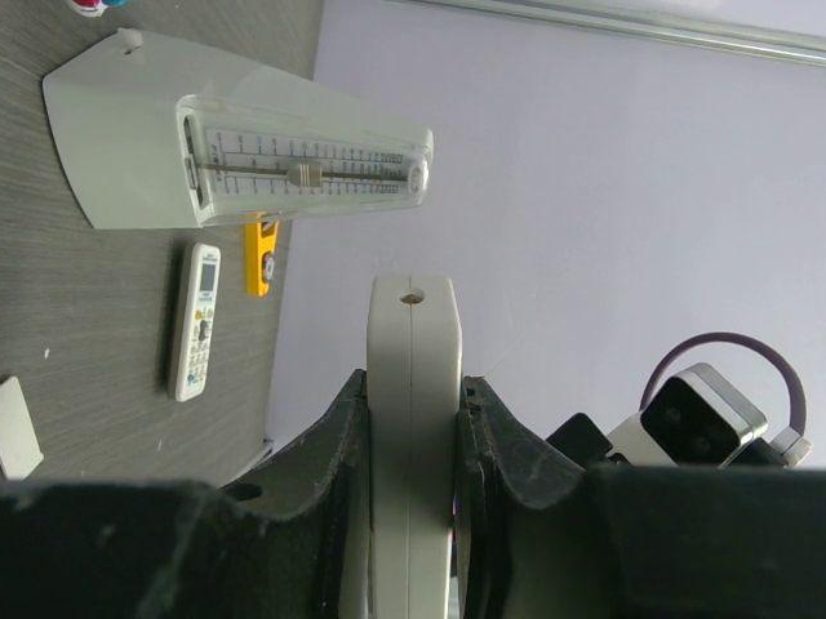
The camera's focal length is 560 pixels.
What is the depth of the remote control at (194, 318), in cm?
46.6
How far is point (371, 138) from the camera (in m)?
0.321
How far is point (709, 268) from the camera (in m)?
0.870
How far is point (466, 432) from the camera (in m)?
0.105
